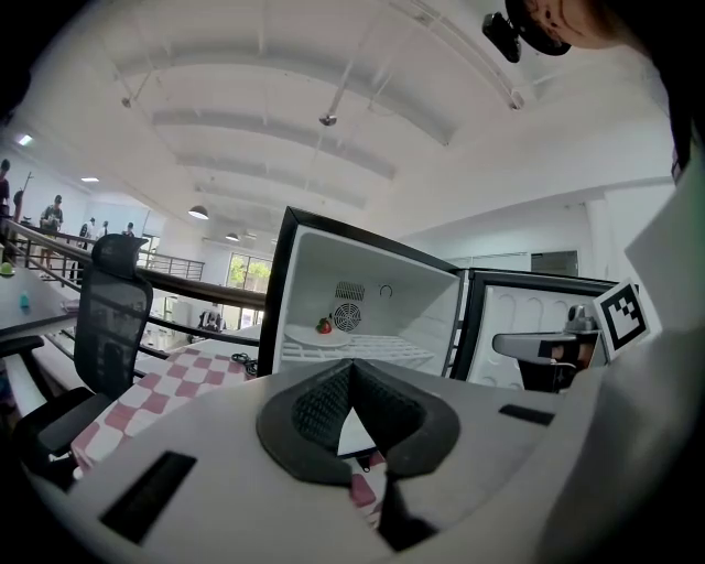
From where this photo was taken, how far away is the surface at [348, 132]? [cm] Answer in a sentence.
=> The depth is 231.6 cm.
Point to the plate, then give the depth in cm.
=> [313, 336], 34.3 cm
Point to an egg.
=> The camera can't see the egg from here.
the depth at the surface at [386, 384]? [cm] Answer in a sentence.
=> I'd estimate 7.4 cm.
